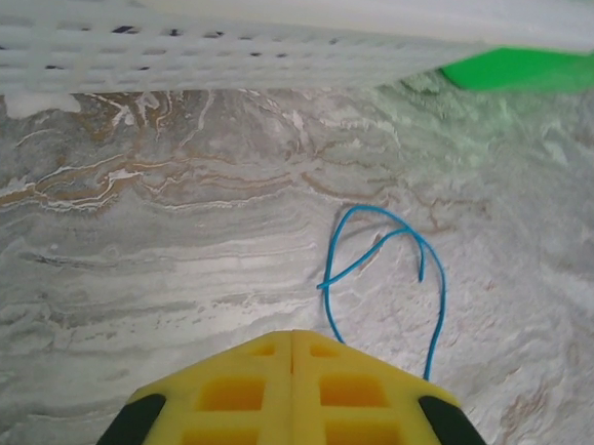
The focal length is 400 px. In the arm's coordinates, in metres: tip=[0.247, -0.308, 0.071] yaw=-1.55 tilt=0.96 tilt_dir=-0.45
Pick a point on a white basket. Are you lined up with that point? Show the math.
White basket: at (50, 23)
Where the gripper would land if lowered vertically: (204, 355)
Offset right in the image ~ -0.061 m
Offset up in the image ~ 0.058 m
Image right, in the arm's axes = (cos(yaw), sin(yaw)) = (cos(-1.55), sin(-1.55)) = (0.021, -1.000)
Image up, in the arm's axes = (-sin(yaw), cos(yaw)) = (1.000, 0.021)
Move = offset right * image right + offset up * image up = -0.061 * (0.021, -1.000) + 0.058 * (1.000, 0.021) = (0.057, 0.062) m
Target = tip + move = (0.247, -0.308) + (0.057, 0.062) = (0.304, -0.246) m
Distance to move = sqrt(0.057**2 + 0.062**2) = 0.084 m
Lined up (within 0.02 m)? 0.084 >= 0.02, so no
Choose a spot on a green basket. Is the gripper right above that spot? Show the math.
Green basket: at (502, 69)
Where the gripper would land if lowered vertically: (204, 355)
Offset right in the image ~ 0.156 m
Offset up in the image ~ 0.159 m
Image right, in the arm's axes = (cos(yaw), sin(yaw)) = (cos(-1.55), sin(-1.55)) = (0.021, -1.000)
Image up, in the arm's axes = (-sin(yaw), cos(yaw)) = (1.000, 0.021)
Move = offset right * image right + offset up * image up = 0.156 * (0.021, -1.000) + 0.159 * (1.000, 0.021) = (0.162, -0.153) m
Target = tip + move = (0.247, -0.308) + (0.162, -0.153) = (0.409, -0.461) m
Distance to move = sqrt(0.162**2 + (-0.153)**2) = 0.223 m
Lined up (within 0.02 m)? 0.223 >= 0.02, so no
